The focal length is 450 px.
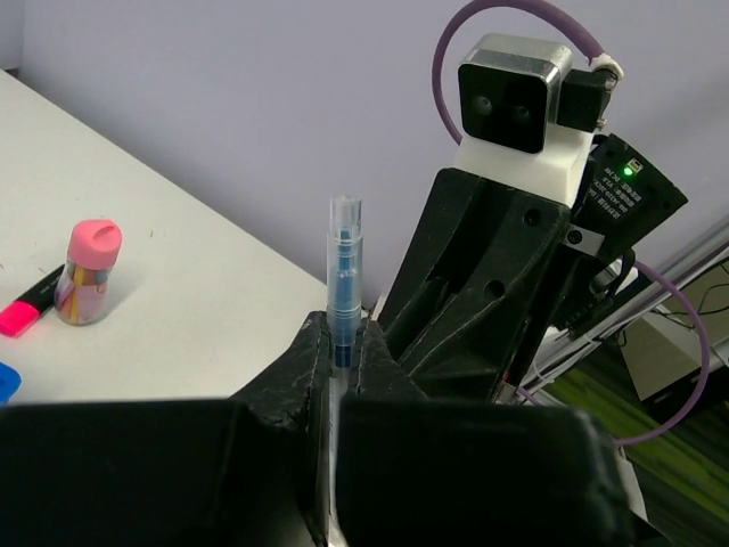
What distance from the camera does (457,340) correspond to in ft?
0.565

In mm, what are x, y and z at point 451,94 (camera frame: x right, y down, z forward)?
(115, -242, 587)

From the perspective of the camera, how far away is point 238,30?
0.615m

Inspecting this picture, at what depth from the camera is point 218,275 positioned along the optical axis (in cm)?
63.7

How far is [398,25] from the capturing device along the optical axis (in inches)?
22.23

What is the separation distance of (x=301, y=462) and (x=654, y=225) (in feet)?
0.825

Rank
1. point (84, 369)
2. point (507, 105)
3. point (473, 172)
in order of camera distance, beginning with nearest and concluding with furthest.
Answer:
point (507, 105)
point (473, 172)
point (84, 369)

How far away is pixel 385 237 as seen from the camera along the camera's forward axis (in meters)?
0.720

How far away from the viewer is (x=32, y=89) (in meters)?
0.740

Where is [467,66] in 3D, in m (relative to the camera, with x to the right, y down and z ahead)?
(0.043, -0.088, 0.185)

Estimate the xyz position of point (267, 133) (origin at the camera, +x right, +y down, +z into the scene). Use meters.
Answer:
(-0.149, -0.220, 0.684)

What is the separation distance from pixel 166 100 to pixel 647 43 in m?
0.662

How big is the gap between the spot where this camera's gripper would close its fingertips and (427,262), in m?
0.058

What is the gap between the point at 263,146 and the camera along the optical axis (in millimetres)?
696

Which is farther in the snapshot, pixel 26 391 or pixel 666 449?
pixel 666 449

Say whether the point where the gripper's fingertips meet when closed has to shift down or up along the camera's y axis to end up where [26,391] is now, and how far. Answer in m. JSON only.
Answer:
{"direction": "down", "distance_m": 0.089}

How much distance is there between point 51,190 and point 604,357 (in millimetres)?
3338

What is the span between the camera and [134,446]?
0.032 meters

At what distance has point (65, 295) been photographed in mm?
448

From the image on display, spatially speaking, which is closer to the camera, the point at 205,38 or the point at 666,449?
the point at 205,38

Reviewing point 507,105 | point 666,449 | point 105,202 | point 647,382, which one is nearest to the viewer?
point 507,105

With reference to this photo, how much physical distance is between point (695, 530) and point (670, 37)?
2.657 metres

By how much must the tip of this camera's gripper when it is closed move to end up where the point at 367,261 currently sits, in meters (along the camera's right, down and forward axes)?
(0.011, -0.044, 0.612)

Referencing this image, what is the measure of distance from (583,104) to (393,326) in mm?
119

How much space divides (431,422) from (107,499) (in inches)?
0.91

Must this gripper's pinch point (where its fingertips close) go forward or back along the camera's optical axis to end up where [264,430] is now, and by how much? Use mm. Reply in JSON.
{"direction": "back", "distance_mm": 107}

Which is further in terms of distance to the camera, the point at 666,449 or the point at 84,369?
the point at 666,449
